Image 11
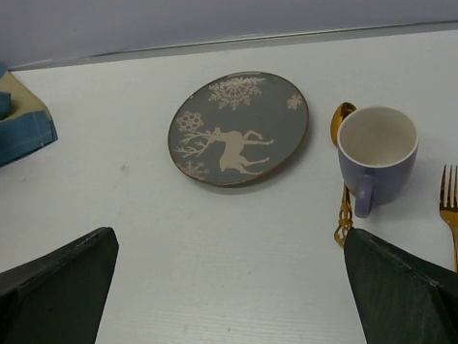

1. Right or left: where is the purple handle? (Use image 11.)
right
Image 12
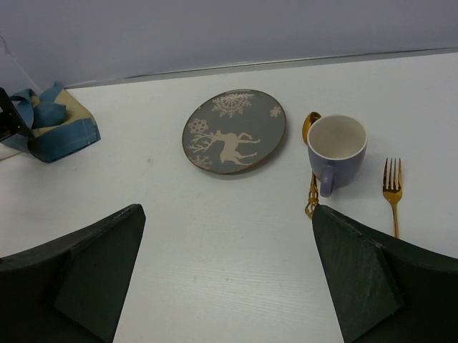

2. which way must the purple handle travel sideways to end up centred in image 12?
left
